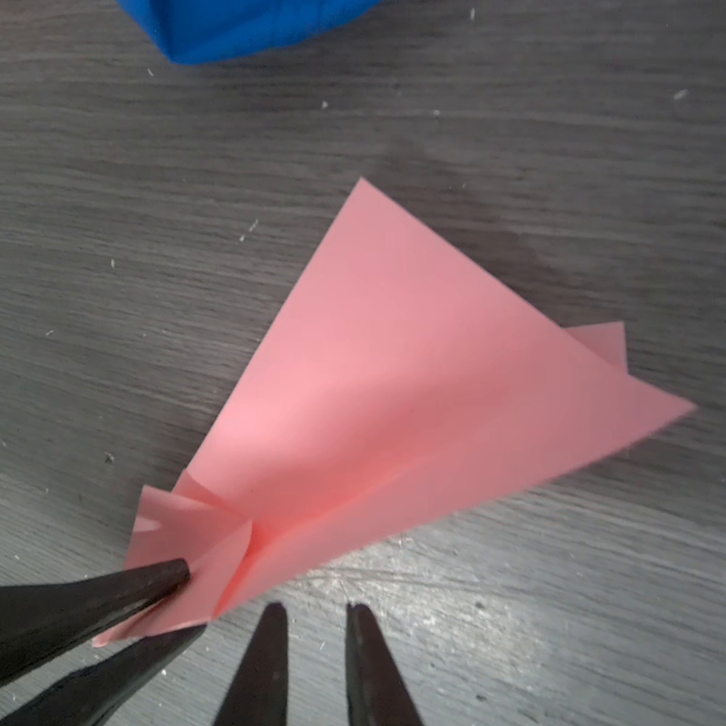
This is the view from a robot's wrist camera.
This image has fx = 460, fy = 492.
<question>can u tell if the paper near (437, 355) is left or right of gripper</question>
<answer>Right, I think.</answer>
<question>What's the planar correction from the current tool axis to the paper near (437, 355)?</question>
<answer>Move 3.5 centimetres to the right and 3.0 centimetres up.</answer>
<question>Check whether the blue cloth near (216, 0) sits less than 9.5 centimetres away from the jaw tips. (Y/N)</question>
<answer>N</answer>
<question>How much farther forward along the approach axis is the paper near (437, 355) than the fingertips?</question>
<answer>The paper near (437, 355) is 5.6 centimetres ahead.</answer>
